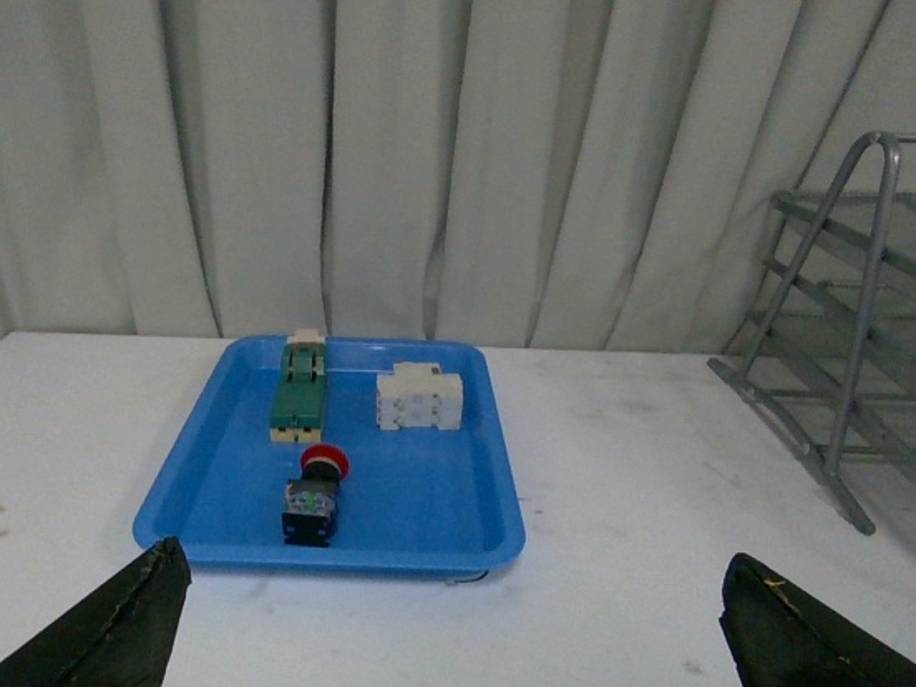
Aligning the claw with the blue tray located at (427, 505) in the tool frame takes 2.5 cm right and 25.2 cm down.
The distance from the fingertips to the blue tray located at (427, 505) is 41.6 cm.
